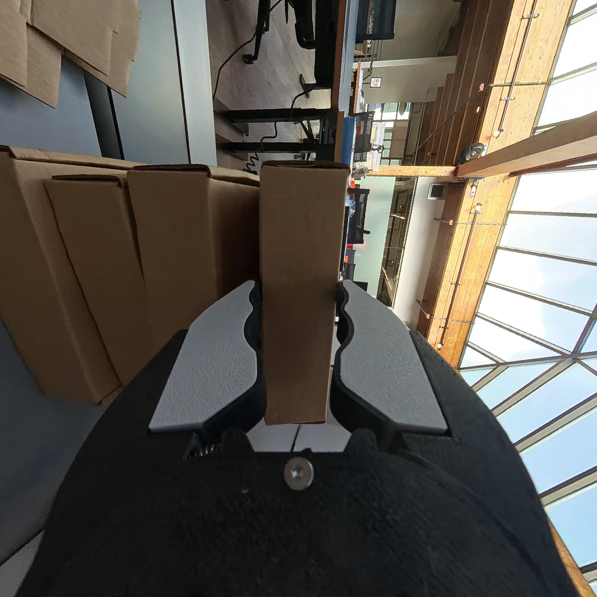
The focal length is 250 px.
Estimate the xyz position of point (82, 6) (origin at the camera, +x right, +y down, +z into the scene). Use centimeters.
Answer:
(-13.3, -18.0, 15.4)

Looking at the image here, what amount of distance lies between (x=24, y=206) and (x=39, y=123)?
0.254 feet

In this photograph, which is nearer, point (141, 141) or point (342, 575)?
point (342, 575)

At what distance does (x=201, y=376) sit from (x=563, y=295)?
6799mm

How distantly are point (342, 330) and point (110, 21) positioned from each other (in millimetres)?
253

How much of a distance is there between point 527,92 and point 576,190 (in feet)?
6.751

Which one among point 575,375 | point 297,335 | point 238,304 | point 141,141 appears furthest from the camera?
point 575,375

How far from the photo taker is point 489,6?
492.3cm

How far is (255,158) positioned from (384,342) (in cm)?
235.8

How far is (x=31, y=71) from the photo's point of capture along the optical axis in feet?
0.455

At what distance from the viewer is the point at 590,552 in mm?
3149

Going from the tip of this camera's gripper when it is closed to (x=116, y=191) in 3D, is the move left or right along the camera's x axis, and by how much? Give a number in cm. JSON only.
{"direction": "left", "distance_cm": 8.7}

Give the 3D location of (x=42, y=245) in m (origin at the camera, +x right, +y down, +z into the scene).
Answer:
(-0.130, -0.027, 0.127)

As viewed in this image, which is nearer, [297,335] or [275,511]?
[275,511]

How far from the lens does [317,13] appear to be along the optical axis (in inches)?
47.49

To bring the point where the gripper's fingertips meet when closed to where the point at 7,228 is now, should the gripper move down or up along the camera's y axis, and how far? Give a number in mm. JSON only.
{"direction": "up", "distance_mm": 27}

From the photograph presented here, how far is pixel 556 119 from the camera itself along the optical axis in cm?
462.6

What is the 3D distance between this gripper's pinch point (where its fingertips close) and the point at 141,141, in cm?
21.1

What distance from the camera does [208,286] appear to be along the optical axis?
0.129 meters

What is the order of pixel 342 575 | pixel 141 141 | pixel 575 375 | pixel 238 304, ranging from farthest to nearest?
pixel 575 375, pixel 141 141, pixel 238 304, pixel 342 575

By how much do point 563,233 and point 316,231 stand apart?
679.2 centimetres

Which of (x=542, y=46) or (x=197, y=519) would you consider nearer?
(x=197, y=519)

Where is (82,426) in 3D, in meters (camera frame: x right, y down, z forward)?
(-0.174, 0.103, 0.202)

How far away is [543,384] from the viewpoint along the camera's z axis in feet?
15.719

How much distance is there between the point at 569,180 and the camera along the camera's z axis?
4584 millimetres

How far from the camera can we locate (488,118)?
4.930 meters

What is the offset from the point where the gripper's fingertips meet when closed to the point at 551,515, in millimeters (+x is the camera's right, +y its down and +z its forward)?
(3690, 3167, 3509)
